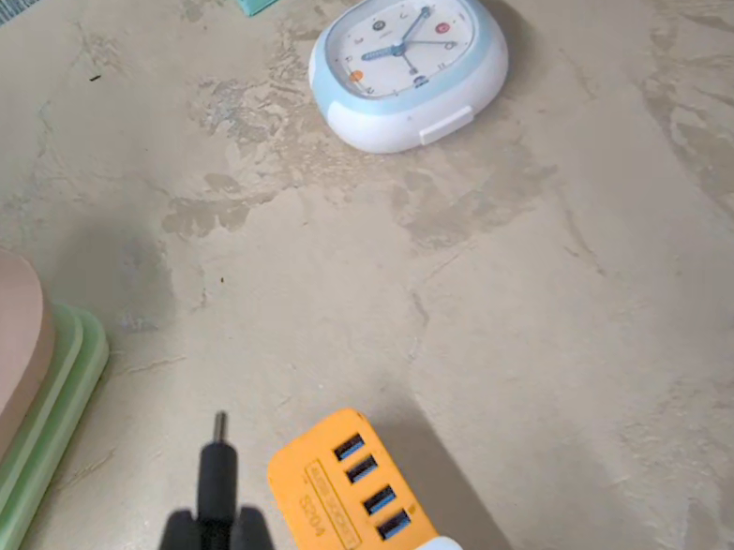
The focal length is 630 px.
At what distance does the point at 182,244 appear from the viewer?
14.76 inches

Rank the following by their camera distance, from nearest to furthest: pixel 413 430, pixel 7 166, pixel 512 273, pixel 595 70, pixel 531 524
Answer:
pixel 531 524 → pixel 413 430 → pixel 512 273 → pixel 595 70 → pixel 7 166

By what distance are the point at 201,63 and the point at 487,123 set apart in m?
0.210

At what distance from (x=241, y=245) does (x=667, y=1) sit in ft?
0.883

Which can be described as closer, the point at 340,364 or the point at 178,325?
the point at 340,364

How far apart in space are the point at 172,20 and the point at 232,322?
0.262m

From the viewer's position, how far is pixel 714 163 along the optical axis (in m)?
0.338

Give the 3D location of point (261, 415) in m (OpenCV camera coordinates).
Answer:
(-0.055, 0.065, 0.322)

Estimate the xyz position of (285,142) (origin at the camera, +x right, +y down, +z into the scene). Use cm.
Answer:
(-5.3, -7.8, 39.4)

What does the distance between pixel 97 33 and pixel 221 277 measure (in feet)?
0.886

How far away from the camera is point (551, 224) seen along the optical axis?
1.112 feet

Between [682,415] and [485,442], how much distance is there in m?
0.075

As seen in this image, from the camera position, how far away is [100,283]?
14.69 inches

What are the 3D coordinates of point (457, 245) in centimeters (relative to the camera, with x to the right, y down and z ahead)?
(4.3, -1.6, 34.3)

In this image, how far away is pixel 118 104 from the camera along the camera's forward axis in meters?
0.441

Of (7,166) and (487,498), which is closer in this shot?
(487,498)

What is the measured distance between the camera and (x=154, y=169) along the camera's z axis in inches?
16.01

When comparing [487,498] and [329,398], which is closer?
[487,498]

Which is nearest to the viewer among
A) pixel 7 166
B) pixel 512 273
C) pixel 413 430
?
pixel 413 430

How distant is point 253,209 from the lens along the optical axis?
0.376m

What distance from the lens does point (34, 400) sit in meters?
0.305

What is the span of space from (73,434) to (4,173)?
0.218 m

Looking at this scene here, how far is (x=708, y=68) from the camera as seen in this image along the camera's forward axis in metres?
0.361
